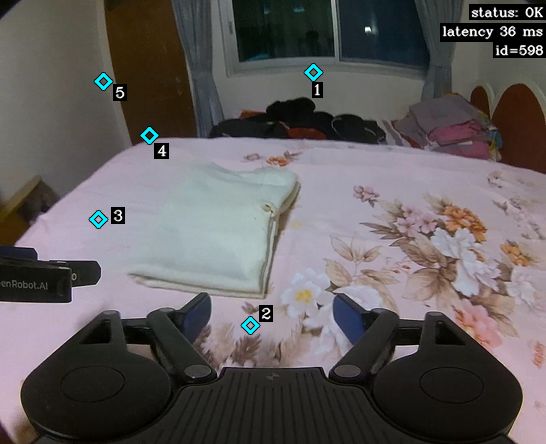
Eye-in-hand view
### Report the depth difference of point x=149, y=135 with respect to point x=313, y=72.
Point x=149, y=135 is farther by 53 centimeters.

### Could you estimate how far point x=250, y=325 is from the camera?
Around 25 centimeters.

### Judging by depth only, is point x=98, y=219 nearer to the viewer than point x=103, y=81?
Yes.

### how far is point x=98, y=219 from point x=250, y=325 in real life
Roughly 38 centimeters.

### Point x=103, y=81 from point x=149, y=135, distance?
I'd say 86 centimeters.

